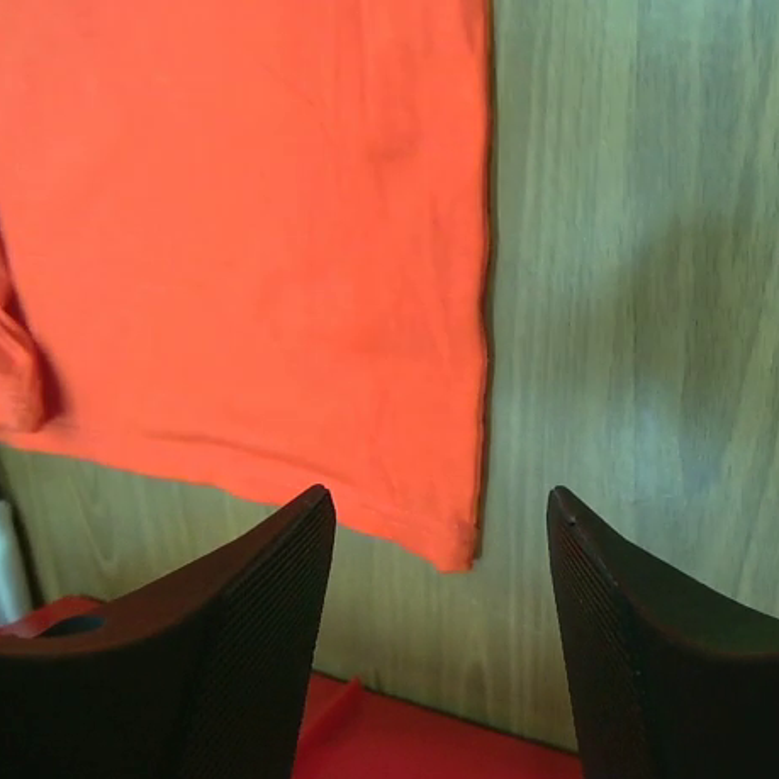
Q1. how far in front of the tool tip is the orange cloth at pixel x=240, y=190, along the approach
A1. Approximately 125 mm

Q2. How far do I need to slide sideways to line up with the orange cloth?
A2. Left: 71 mm

